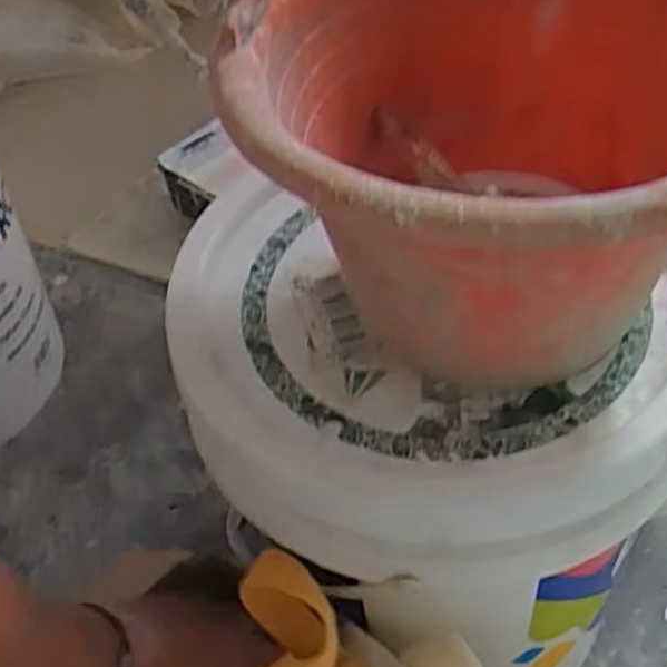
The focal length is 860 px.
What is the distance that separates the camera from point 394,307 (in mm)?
405

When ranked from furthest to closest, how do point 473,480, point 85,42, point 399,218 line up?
point 85,42
point 473,480
point 399,218

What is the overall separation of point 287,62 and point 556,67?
0.162 meters

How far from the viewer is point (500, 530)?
380mm

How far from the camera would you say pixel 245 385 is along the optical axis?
1.475ft

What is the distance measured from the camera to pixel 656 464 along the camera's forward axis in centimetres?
39.1

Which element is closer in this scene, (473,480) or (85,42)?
(473,480)

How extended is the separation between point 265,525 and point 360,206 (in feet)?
0.660

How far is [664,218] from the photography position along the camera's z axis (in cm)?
28.1

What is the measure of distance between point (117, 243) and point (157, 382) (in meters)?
0.243

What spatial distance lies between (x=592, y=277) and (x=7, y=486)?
2.215 ft

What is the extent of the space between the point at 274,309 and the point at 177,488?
1.244 feet

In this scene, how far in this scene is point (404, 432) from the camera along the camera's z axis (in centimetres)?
42.2

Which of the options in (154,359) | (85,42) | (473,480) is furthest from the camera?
(85,42)

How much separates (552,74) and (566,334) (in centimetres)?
17.9

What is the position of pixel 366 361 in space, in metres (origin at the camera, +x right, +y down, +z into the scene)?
(0.018, 0.015, 0.457)

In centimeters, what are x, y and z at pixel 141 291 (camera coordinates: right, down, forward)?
(-22.4, -5.0, 102.4)

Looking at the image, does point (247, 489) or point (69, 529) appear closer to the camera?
point (247, 489)

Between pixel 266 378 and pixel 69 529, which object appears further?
pixel 69 529

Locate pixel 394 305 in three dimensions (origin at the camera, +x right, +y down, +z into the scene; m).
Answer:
(0.029, -0.013, 0.403)

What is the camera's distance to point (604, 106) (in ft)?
1.614

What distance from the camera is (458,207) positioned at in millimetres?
286

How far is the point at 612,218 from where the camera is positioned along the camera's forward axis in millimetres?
279
